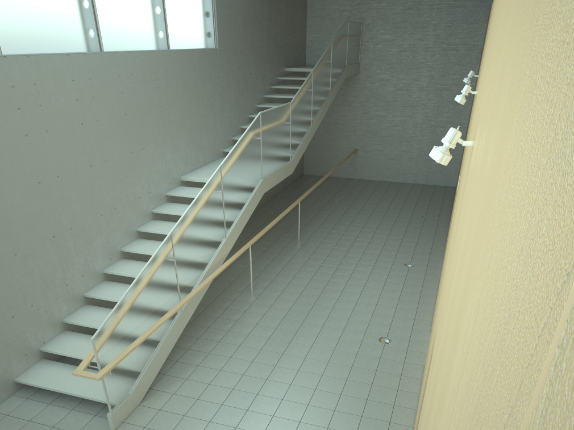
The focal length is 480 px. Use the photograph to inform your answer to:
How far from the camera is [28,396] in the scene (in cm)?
547

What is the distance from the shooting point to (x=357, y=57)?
14802 mm

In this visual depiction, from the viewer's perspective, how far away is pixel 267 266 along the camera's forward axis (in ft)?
30.7

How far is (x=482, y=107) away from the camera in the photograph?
244cm

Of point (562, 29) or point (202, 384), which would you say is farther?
point (202, 384)

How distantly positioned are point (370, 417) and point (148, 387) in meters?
2.68

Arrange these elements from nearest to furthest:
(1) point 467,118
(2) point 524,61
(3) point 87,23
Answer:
(2) point 524,61 → (3) point 87,23 → (1) point 467,118

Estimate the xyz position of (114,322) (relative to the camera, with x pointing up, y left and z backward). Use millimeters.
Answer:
(-1086, 1795, -4924)

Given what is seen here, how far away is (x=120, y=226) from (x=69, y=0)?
8.94 feet

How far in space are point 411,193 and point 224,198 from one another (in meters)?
8.34

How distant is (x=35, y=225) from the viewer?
5.97 metres

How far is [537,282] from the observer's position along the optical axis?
29 centimetres

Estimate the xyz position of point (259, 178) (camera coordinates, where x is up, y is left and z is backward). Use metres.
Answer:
(0.56, 0.46, -8.57)

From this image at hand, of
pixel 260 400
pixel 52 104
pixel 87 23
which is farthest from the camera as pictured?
pixel 87 23

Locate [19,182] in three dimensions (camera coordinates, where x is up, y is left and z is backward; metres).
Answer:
(0.34, 3.01, -5.77)

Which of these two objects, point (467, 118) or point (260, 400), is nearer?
point (260, 400)

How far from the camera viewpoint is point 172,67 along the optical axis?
8.81 metres

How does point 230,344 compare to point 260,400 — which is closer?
point 260,400

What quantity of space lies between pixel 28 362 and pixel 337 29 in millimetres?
12336

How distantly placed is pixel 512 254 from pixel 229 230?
7.22 metres

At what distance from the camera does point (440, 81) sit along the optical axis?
1459cm

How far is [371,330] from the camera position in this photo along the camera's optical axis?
7006mm

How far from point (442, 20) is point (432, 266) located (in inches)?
298
